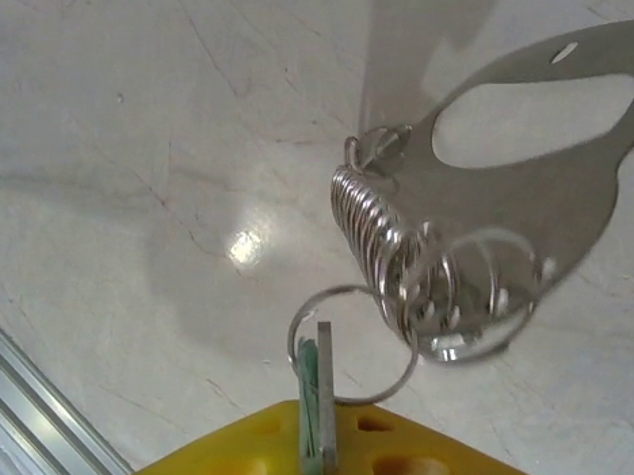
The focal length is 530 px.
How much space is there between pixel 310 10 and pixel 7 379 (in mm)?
295

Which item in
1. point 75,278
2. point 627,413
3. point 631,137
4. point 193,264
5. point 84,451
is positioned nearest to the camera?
point 631,137

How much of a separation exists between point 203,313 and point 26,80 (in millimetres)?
150

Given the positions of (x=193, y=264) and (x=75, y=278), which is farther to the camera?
(x=75, y=278)

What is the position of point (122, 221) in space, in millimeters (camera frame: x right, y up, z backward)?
(-100, 8, -273)

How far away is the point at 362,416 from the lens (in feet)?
0.27

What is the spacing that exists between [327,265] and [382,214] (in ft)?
0.13

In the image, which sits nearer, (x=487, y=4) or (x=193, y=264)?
(x=487, y=4)

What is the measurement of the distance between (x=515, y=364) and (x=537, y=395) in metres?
0.02

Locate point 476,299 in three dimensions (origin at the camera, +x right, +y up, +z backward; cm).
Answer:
(6.6, -2.6, -22.1)

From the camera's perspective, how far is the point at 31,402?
336 millimetres

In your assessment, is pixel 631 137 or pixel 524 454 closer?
pixel 631 137

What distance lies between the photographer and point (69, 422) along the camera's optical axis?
32.8cm

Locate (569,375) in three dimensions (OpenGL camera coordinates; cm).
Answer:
(10.4, -5.7, -21.8)

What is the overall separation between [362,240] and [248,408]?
115mm

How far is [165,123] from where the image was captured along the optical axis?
249mm

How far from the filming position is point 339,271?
0.24m

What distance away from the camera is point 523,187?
0.668 feet

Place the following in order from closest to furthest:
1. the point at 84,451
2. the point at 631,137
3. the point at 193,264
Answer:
1. the point at 631,137
2. the point at 193,264
3. the point at 84,451

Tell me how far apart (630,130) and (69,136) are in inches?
9.92

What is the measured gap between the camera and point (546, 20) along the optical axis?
187 millimetres

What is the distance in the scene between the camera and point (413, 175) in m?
0.22

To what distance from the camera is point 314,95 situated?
222mm
